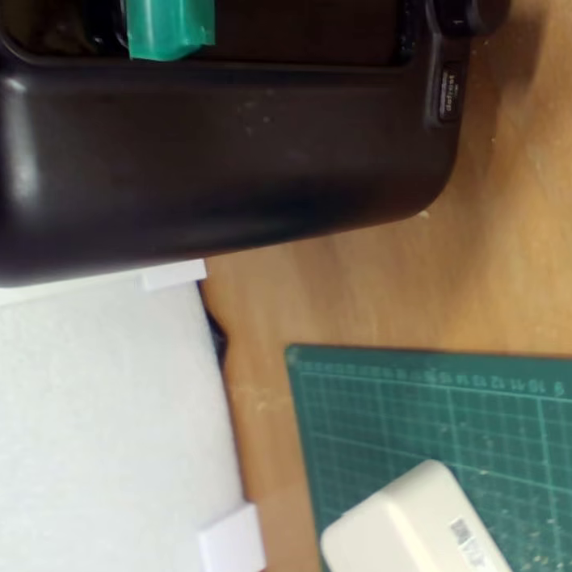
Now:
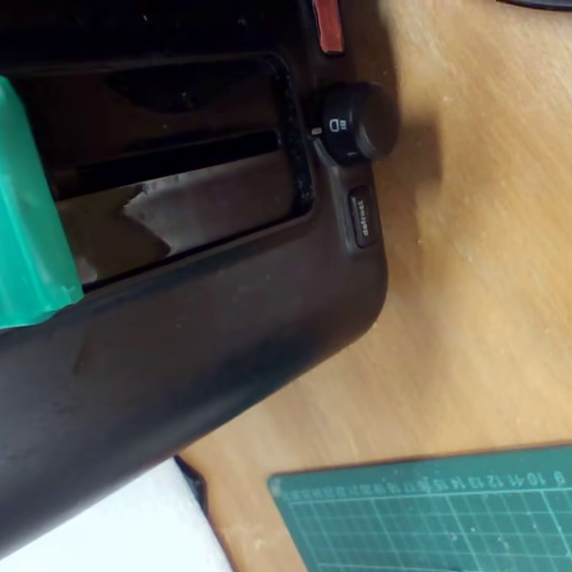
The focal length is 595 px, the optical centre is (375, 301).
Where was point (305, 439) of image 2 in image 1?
[331, 315]
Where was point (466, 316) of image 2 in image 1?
[517, 220]
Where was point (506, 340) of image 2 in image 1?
[548, 250]
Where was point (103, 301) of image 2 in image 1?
[214, 71]
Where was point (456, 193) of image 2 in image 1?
[543, 95]
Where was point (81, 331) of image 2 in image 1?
[191, 91]
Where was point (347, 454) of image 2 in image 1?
[367, 336]
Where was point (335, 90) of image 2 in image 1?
out of view
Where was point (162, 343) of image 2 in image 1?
[252, 133]
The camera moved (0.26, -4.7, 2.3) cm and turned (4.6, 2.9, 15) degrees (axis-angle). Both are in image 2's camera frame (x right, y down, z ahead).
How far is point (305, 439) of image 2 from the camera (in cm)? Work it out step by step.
Match in image 1: (331, 315)
Lens distortion: small
With the camera's turn undone = (331, 315) rotated by (-4.6, -2.9, -15) degrees = (312, 378)
Parallax in y = 378 - 439 = -61 px
Pixels from centre = 378 - 301 = 77 px
Depth = (focal length × move down - pixels from centre × move ahead) / parallax = (595 × (-4.7) - 77 × 2.3) / (-61) = (-2796.5 - 177.1) / (-61) = -2973.6 / (-61) = 48.7 cm
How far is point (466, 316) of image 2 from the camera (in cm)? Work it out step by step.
Match in image 1: (517, 220)
Lens distortion: small
With the camera's turn undone = (517, 220) rotated by (-4.6, -2.9, -15) degrees = (466, 239)
Parallax in y = 239 - 316 = -77 px
Pixels from centre = 239 - 301 = -62 px
Depth = (focal length × move down - pixels from centre × move ahead) / parallax = (595 × (-4.7) - (-62) × 2.3) / (-77) = (-2796.5 - (-142.6)) / (-77) = -2653.9 / (-77) = 34.5 cm
